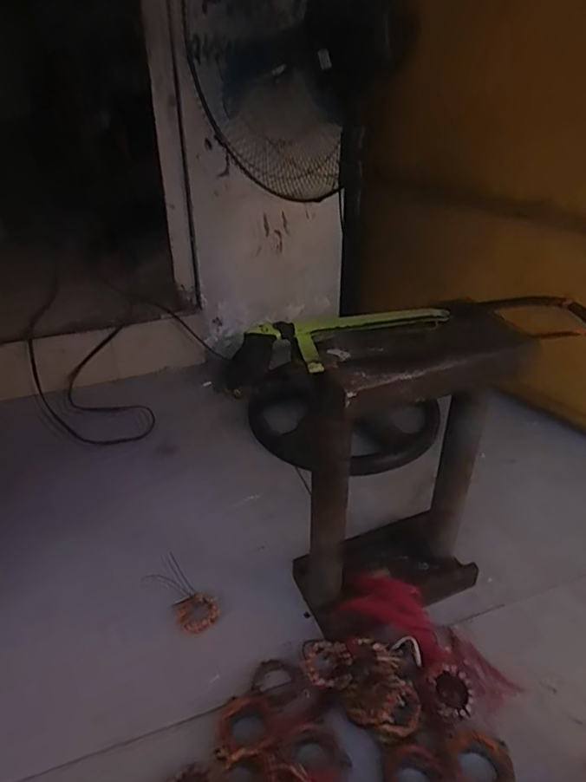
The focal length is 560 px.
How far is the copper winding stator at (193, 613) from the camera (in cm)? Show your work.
Edges: (176, 623), (216, 602)
Actual span ≈ 6.6 cm
Span in the image = √((216 − 176)² + (623 − 602)²) = 45 px
Distance from the camera = focal length × actual span / span in the image = 560 × 6.6 / 45 = 82.1 cm
